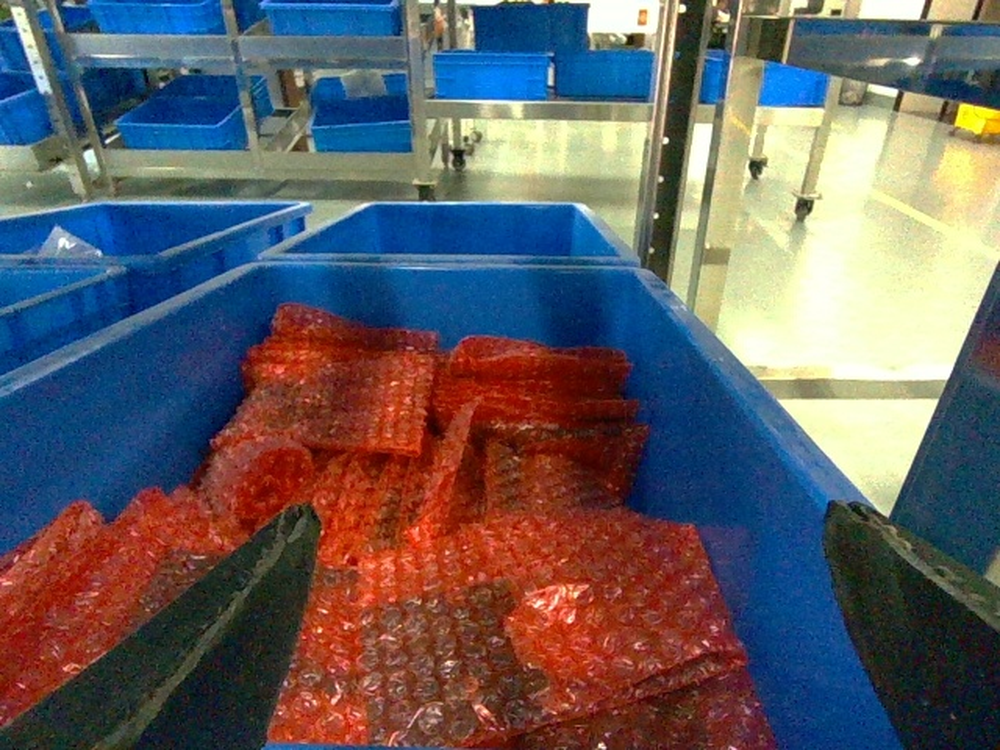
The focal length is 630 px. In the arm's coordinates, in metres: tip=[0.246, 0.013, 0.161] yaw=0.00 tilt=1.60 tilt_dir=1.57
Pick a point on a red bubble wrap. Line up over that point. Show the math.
Red bubble wrap: at (469, 578)
Where the gripper would land: below the picture
Offset right in the picture ~ -0.028 m
Offset up in the picture ~ 0.121 m
Picture right, in the arm's axes = (cos(yaw), sin(yaw)) = (cos(0.00), sin(0.00)) = (1.000, 0.000)
Picture up, in the arm's axes = (-sin(yaw), cos(yaw)) = (0.000, 1.000)
Move = offset right * picture right + offset up * picture up = -0.028 * (1.000, 0.000) + 0.121 * (0.000, 1.000) = (-0.028, 0.121) m
Target = tip + move = (0.246, 0.013) + (-0.028, 0.121) = (0.218, 0.134) m
Distance to move = sqrt((-0.028)**2 + 0.121**2) = 0.124 m
Lined up to begin with (within 0.02 m)? 0.124 >= 0.02, so no
